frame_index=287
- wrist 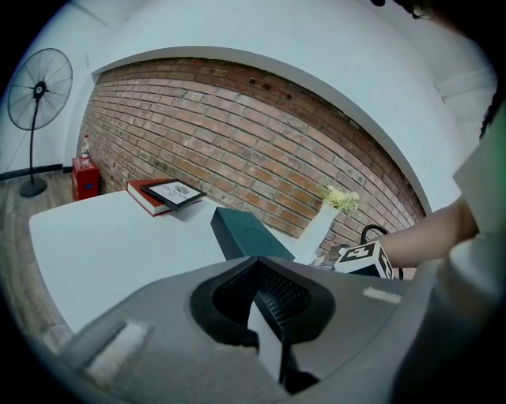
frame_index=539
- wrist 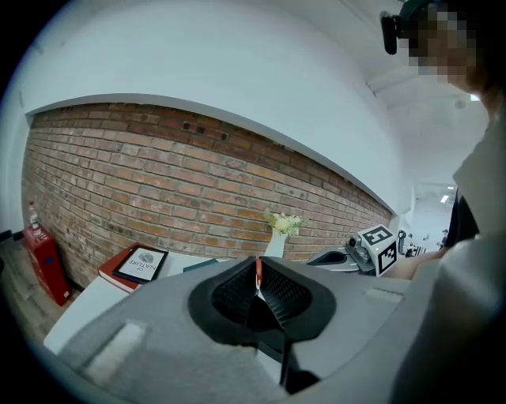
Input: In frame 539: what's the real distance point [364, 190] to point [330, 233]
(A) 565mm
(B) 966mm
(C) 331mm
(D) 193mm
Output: (A)
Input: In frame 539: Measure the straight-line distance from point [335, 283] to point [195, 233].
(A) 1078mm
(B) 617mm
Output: (B)
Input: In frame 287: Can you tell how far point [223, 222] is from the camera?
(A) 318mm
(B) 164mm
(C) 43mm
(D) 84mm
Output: (A)
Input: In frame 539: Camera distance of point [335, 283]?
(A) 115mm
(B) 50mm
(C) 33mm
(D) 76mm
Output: (B)
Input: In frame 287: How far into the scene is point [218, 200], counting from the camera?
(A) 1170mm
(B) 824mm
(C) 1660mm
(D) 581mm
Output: (D)
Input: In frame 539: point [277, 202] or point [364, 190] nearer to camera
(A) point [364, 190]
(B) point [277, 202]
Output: (B)
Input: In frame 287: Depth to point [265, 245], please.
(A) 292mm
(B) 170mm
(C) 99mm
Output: (A)
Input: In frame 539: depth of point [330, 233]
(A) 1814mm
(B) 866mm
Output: (B)
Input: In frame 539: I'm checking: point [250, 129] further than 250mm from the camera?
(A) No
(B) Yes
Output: (B)
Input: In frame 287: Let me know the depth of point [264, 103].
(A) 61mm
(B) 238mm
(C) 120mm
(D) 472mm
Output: (D)
